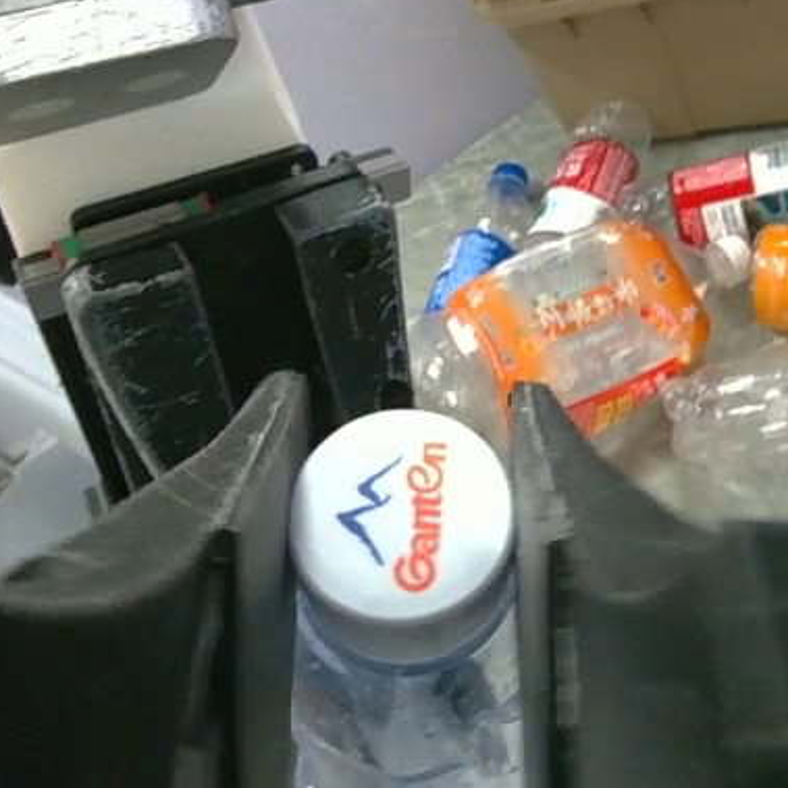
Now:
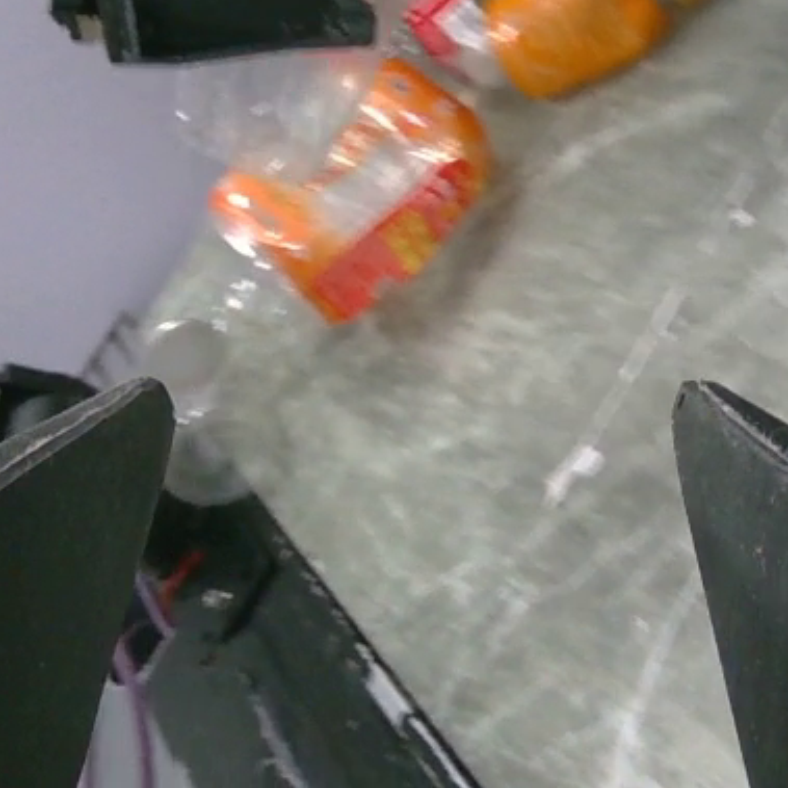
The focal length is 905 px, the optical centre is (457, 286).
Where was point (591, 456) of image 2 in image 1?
hidden
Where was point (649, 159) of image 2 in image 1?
out of view
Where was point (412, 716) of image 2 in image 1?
out of view
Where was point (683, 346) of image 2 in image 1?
out of view
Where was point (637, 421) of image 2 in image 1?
hidden
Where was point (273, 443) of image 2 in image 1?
hidden
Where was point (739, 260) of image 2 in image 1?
out of view
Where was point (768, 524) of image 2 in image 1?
on the gripper
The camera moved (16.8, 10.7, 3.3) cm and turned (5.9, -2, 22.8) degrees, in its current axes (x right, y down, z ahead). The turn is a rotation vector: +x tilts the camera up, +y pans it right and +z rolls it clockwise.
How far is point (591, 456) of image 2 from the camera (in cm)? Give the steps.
Same point in image 1: hidden, so can't triangulate
Estimated depth ≈ 38.9 cm
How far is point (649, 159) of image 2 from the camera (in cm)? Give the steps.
Same point in image 1: out of view, so can't triangulate
Estimated depth ≈ 44.9 cm
